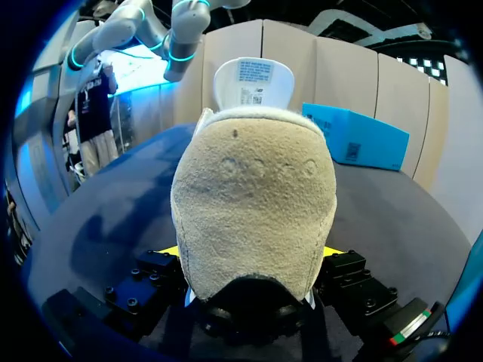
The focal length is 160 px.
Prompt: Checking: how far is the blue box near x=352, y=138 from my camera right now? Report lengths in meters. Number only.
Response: 0.329

